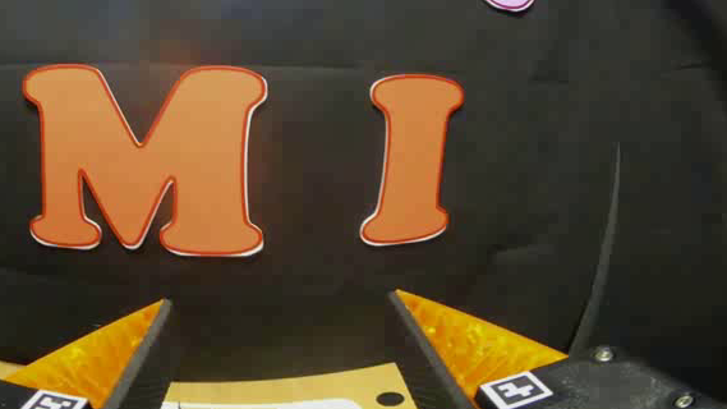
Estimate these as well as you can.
> Compute the depth difference, point <58, 309> minus point <50, 42>. Answer in centimeters. Roughly is fine.
Measured from the camera, point <58, 309> sits behind point <50, 42> by 13 centimetres.
> Compute the depth difference, point <532, 9> minus point <308, 53>. Answer in centimeters. Roughly is fine.
Measured from the camera, point <532, 9> sits behind point <308, 53> by 12 centimetres.
> Compute the depth difference, point <543, 280> minus point <30, 279>. Answer in centimeters. Roughly is fine.
Measured from the camera, point <543, 280> sits behind point <30, 279> by 32 centimetres.
